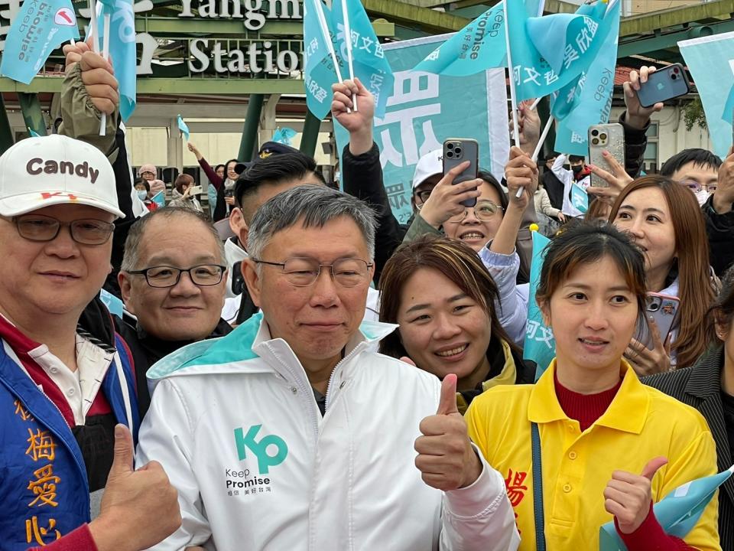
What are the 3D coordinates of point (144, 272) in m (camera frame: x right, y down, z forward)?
(-0.72, -0.01, 3.03)

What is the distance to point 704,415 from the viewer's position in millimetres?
2727

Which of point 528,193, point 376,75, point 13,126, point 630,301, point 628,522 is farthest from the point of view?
point 13,126

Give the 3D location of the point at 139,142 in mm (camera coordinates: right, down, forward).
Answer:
(-7239, -4222, 29641)

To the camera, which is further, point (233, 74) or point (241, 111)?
point (241, 111)

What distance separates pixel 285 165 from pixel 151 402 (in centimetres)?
182

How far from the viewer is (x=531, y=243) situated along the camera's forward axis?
178 inches

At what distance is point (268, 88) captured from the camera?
12977 mm

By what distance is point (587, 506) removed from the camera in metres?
2.39

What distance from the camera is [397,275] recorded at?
330 centimetres

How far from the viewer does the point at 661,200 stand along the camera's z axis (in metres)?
3.70

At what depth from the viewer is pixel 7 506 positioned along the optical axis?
200 cm

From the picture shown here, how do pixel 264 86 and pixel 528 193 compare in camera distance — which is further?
pixel 264 86

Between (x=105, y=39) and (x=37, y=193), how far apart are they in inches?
79.1

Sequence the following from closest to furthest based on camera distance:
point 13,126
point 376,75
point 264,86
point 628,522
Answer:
point 628,522
point 376,75
point 264,86
point 13,126

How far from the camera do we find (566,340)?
2594 mm

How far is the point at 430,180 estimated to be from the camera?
467 cm

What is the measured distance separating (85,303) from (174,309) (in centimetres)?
72

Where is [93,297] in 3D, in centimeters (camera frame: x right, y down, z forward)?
(-69, 5, 235)

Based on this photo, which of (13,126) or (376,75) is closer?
(376,75)

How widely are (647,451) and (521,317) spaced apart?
1.37 m

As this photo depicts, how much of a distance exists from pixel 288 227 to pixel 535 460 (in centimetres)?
90

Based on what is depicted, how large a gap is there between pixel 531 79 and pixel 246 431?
3.11m
